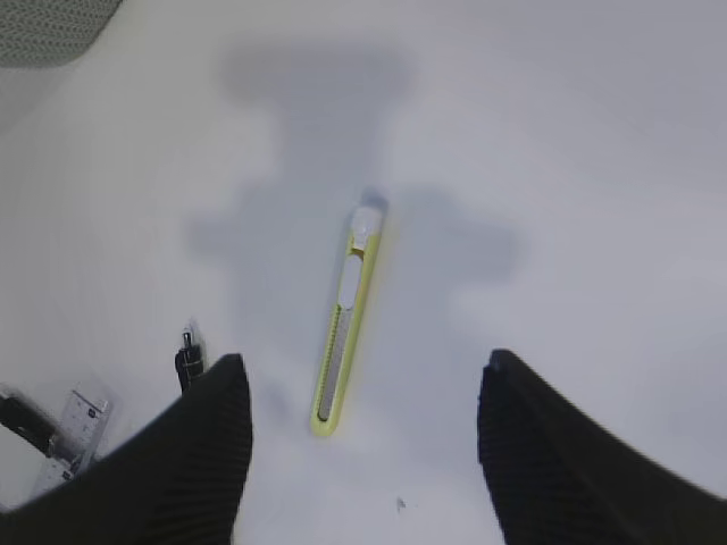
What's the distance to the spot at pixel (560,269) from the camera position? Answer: The distance from the camera to the spot at pixel (560,269) is 10.2 inches.
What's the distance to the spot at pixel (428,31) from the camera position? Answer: The distance from the camera to the spot at pixel (428,31) is 10.4 inches.
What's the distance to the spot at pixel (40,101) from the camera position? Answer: The distance from the camera to the spot at pixel (40,101) is 13.4 inches.
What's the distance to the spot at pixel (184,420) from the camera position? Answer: The distance from the camera to the spot at pixel (184,420) is 3.5 inches.
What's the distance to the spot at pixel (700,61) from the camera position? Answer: The distance from the camera to the spot at pixel (700,61) is 9.1 inches.
